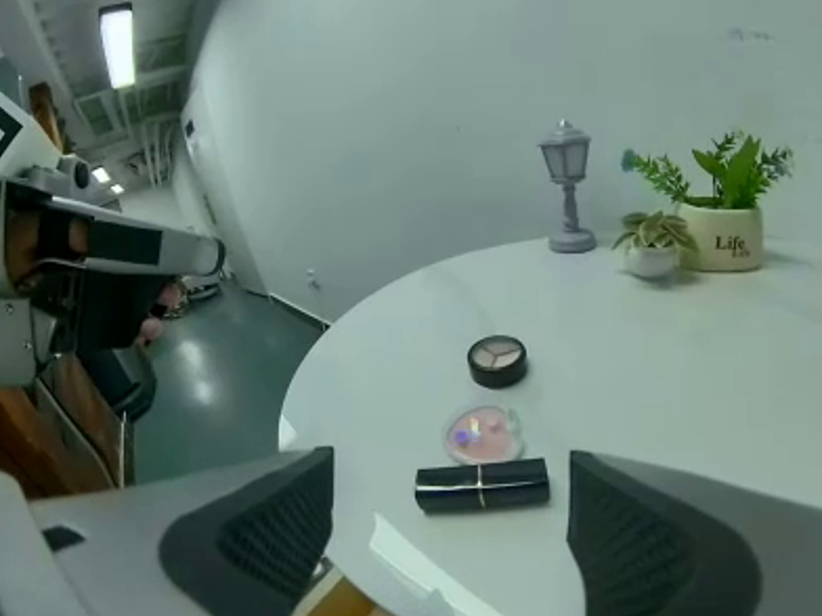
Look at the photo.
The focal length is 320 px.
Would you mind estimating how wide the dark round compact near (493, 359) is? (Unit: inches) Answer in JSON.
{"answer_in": 1.9}
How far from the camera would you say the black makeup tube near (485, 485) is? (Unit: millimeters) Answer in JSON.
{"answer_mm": 158}
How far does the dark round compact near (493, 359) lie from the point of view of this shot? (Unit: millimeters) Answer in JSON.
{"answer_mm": 254}
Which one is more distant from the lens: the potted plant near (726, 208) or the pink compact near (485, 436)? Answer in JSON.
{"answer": "potted plant"}
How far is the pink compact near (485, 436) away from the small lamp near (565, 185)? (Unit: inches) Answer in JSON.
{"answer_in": 15.4}
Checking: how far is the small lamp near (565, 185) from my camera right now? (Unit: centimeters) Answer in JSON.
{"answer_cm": 44.9}
